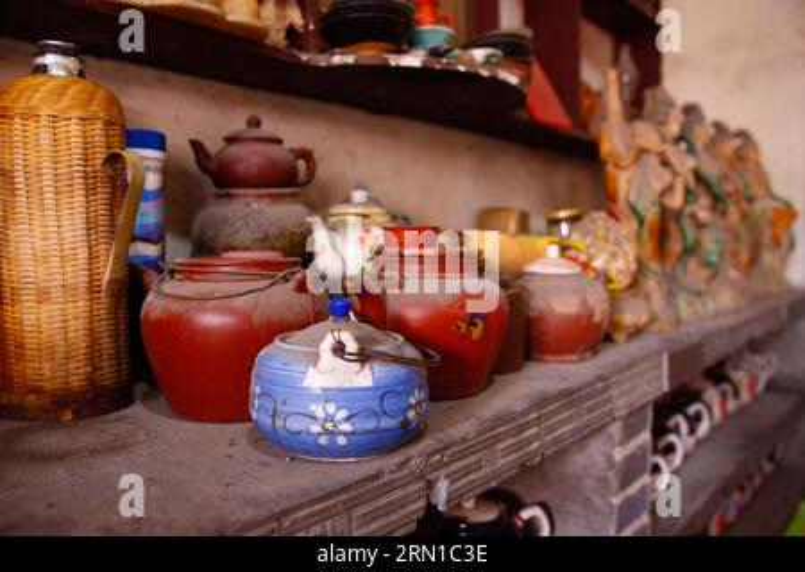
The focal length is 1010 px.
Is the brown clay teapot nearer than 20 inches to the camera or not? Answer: No.
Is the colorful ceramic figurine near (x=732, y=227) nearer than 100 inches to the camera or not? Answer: Yes.
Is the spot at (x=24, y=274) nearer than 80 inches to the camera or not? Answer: Yes.
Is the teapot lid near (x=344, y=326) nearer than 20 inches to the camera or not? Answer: No.
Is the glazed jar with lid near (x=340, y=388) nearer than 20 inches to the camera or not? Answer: No.
